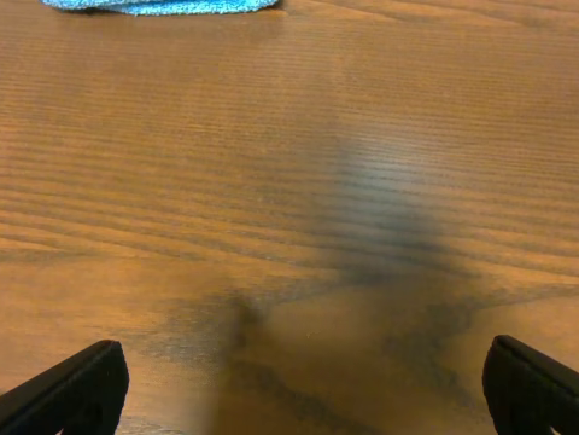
Give me the direct distance from the surface at (521, 300) to the surface at (531, 170). In millimetres, please. Just the number.
Answer:
74
Give me the direct distance from the surface at (123, 25) to the surface at (177, 23). In millimetres, please. Just the number.
Answer:
36
Give me the direct distance from the surface at (367, 61) to the surface at (42, 415). In millimetres, please. Just the number.
Answer:
240
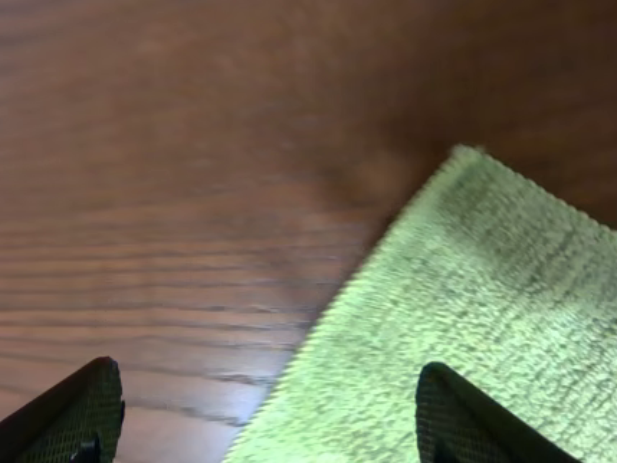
Give me the direct distance from the surface at (48, 88) to the surface at (9, 331). In millimetres, please. Just the number.
Answer:
104
Give me the direct distance from the surface at (168, 406) to the surface at (242, 235). In millimetres, please. Just the number.
Answer:
71
Give me the direct distance from the surface at (305, 0) to the surface at (261, 134). In millimetres, please. Just the number.
Answer:
43
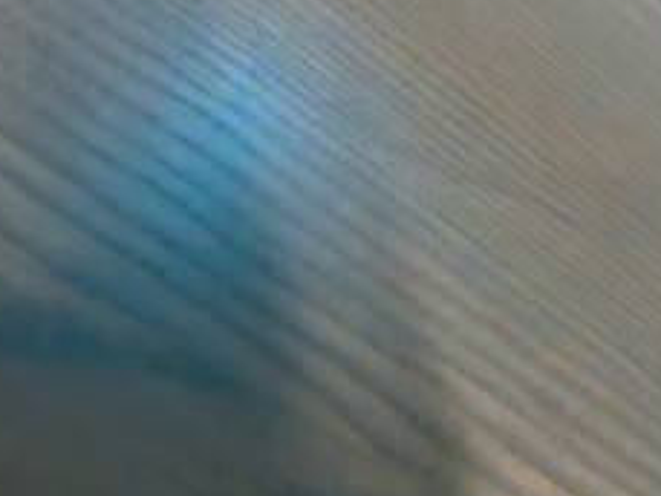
Give me the direct distance from the surface at (396, 162) to the surface at (575, 249). In millimetres, please. Just the number.
Answer:
59
Give me the direct distance from the surface at (471, 272) to the surface at (422, 10). In millimetres, please. Just the number.
Answer:
71
Give me the direct distance from the surface at (189, 87) to the surface at (333, 240). In millimetres, please. Just the number.
Answer:
45
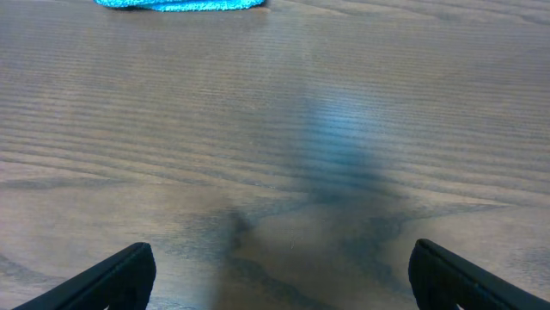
Give me the direct distance from the surface at (415, 202) to the surface at (463, 176). In millimetres, please. Just the number.
Answer:
41
Give me the direct distance from the surface at (38, 58) to the surface at (522, 62). In millimetres, please. Just the number.
Answer:
417
Give me the direct distance from the surface at (204, 189) to the surface at (159, 71). In millimetres, please. Just the number.
Answer:
115
